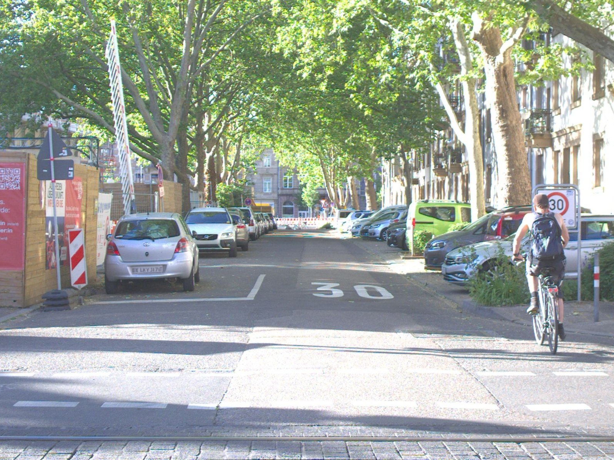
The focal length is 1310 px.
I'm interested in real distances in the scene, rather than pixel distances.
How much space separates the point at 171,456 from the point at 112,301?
569 inches

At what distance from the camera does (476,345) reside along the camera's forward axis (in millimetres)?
15726

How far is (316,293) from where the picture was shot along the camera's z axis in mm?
24019

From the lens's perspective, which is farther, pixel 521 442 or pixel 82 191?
pixel 82 191

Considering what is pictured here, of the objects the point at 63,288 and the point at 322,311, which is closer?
the point at 322,311

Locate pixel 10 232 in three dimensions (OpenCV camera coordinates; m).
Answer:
(-4.79, 0.04, 21.20)

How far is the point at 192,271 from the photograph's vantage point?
24.6 meters

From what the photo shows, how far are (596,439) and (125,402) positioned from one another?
13.1ft

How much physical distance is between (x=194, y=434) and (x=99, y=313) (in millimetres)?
10661

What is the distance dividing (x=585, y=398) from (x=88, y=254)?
1471 cm

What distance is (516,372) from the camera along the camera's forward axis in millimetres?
13167

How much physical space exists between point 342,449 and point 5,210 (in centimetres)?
1339

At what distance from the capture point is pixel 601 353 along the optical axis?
15.3m

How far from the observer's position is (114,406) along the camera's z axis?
35.3ft

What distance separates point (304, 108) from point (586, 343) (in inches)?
2417

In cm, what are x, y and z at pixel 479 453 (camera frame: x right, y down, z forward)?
(116, 149, 885)

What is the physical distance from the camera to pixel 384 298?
23512 mm

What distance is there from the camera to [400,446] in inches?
360

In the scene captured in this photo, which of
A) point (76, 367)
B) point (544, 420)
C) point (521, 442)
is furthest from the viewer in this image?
point (76, 367)

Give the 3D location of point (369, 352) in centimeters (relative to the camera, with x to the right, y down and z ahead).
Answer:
(71, 137, 1485)

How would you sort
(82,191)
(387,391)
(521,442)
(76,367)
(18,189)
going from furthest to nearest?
(82,191)
(18,189)
(76,367)
(387,391)
(521,442)

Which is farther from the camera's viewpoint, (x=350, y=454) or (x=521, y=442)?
(x=521, y=442)

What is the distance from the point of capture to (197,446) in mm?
9012
